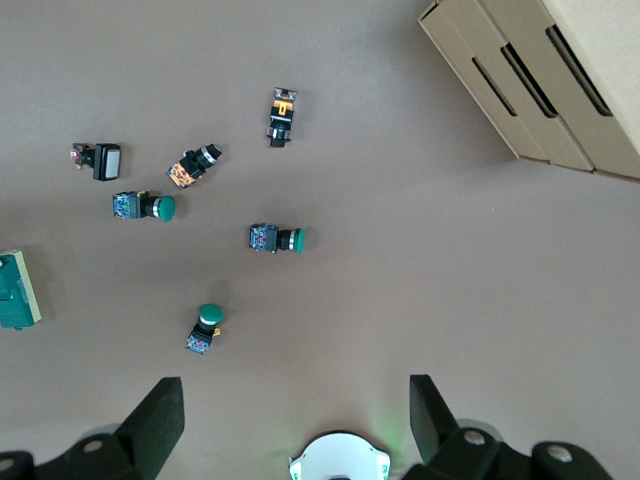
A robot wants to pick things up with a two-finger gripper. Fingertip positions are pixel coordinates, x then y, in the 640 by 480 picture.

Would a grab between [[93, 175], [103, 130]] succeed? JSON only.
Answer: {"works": true}

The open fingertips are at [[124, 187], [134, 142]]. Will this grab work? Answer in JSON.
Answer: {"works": false, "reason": "misses"}

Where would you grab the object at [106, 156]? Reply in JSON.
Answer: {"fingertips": [[90, 136], [107, 187]]}

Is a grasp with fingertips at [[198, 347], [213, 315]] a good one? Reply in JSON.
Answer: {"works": false, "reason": "finger_hits_object"}

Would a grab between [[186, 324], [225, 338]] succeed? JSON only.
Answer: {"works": true}

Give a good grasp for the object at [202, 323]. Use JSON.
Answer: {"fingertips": [[195, 301], [215, 348]]}

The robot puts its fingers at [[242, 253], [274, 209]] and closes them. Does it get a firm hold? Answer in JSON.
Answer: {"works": true}

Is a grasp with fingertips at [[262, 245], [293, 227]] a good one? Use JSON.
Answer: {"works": false, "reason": "too_narrow"}

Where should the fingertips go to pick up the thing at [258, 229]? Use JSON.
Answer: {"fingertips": [[275, 254], [279, 219]]}

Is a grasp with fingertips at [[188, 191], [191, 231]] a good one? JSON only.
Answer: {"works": false, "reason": "misses"}

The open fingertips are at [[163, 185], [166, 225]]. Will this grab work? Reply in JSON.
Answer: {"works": true}

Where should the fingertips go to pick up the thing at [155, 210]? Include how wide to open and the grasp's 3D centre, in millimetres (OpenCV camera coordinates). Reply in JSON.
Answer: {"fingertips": [[146, 184], [147, 221]], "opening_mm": 56, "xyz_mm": [-260, -56, 571]}

